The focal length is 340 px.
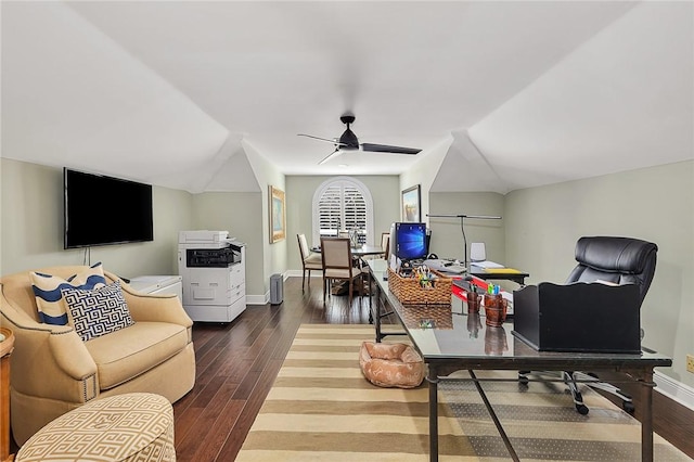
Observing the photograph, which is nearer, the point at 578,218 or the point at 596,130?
the point at 596,130

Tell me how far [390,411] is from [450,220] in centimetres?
348

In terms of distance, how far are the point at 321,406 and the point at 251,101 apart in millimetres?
2427

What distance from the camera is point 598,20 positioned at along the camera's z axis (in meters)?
1.67

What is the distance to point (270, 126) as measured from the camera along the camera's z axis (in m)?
3.58

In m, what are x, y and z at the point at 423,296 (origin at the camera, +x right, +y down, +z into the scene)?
(0.43, 0.37, 1.89)

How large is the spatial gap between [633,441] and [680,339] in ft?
2.93

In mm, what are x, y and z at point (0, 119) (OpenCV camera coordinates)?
(-2070, -664, 2008)

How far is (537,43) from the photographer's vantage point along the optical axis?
1.92m

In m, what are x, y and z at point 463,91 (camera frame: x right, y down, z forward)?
(0.93, -1.12, 2.69)

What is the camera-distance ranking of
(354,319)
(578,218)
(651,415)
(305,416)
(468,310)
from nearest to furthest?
(651,415) → (468,310) → (305,416) → (578,218) → (354,319)

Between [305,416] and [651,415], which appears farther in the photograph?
[305,416]

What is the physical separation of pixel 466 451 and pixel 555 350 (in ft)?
2.94

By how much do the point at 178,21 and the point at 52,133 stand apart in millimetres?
1389

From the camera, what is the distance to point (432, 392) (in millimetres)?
1284

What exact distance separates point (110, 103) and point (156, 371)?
1844mm

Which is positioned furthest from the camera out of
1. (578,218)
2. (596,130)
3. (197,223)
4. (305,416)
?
(197,223)

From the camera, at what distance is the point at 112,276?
2.68 meters

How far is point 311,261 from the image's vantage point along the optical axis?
5.88 m

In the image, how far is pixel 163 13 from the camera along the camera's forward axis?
1631 mm

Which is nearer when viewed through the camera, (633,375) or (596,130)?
(633,375)

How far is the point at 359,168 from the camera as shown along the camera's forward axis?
6418mm

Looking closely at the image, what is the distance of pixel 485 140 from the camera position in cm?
377
